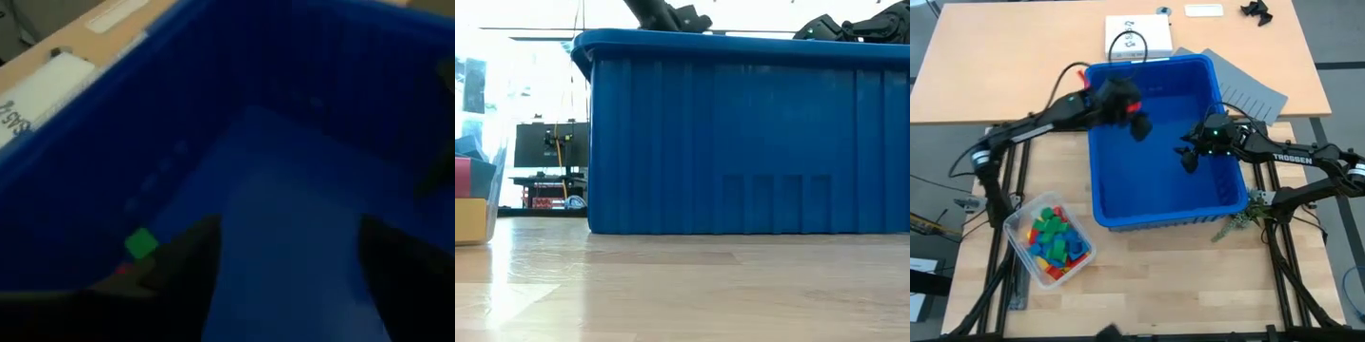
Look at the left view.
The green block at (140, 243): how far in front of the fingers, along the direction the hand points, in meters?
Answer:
0.219
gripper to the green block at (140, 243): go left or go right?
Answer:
left
